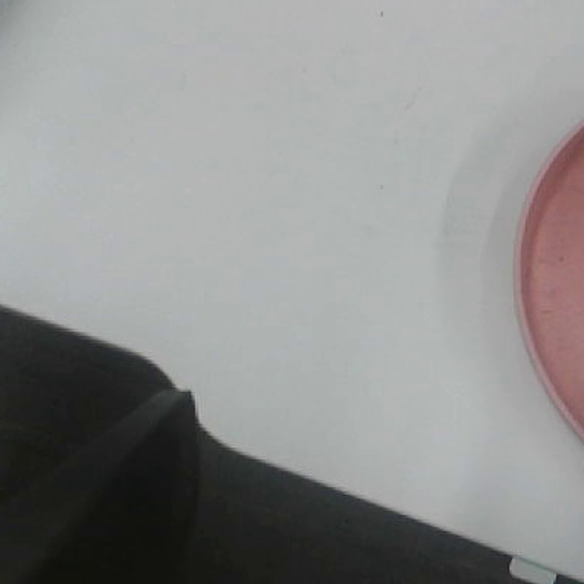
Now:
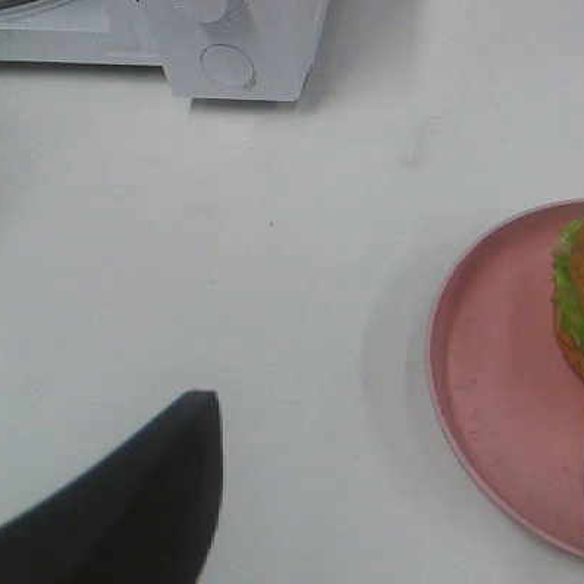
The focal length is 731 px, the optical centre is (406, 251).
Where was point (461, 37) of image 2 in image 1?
out of view
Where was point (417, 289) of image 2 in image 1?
[526, 135]
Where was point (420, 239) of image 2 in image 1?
[545, 76]
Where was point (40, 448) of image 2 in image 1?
[105, 204]
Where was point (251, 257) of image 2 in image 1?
[353, 49]
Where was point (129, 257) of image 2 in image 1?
[223, 15]
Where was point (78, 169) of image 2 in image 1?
out of view
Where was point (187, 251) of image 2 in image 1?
[285, 24]
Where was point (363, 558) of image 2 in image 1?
[401, 403]
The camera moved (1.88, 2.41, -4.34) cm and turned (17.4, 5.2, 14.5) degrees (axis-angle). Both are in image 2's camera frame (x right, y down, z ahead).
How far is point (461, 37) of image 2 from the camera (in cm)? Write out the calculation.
Same point in image 1: out of view, so can't triangulate
Depth by eye ~ 58.6 cm
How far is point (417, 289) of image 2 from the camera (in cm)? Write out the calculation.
Same point in image 1: (526, 135)
Lens distortion: small
With the camera's turn undone = (526, 135) rotated by (-17.4, -5.2, -14.5) degrees = (454, 339)
Parallax in y = 339 - 289 = 50 px
Pixels from centre = 339 - 251 = 88 px
Depth = (focal length * move down - pixels from centre * move ahead) / parallax = (731 * 2.41 - 88 * (-4.34)) / 50 = (1761.71 - (-381.92)) / 50 = 2143.63 / 50 = 42.9 cm
